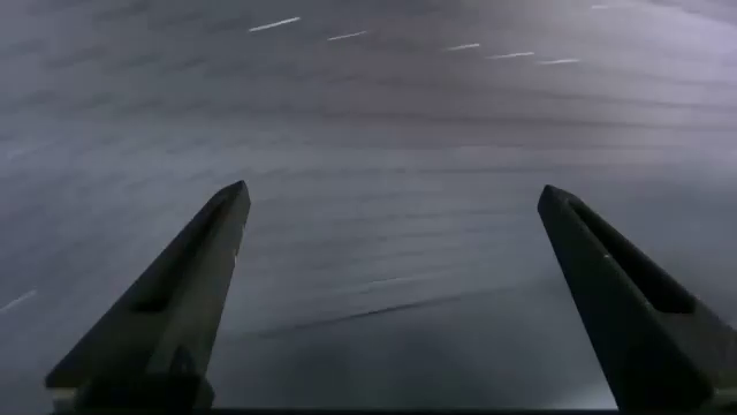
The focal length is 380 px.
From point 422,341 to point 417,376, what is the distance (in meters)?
0.040

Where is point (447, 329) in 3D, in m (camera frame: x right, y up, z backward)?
(0.091, -0.131, -0.427)

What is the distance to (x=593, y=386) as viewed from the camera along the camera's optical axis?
40.5cm

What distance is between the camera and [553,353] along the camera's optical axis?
424 millimetres

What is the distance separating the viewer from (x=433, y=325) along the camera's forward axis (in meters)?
0.425

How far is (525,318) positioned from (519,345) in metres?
0.041

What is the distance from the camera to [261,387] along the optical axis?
1.104ft

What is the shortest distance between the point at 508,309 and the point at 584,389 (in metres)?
0.110

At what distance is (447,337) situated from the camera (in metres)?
0.419

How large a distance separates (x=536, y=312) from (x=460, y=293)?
97 millimetres

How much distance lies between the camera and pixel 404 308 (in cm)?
43.4

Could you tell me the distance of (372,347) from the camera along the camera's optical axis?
0.389 m

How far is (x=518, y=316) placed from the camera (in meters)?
0.457

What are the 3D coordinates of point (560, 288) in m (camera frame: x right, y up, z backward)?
(0.258, -0.101, -0.503)

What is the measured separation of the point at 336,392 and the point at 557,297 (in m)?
0.316

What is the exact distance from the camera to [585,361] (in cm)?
42.4

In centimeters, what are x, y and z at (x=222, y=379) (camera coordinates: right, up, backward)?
(-12.9, -14.9, -33.6)
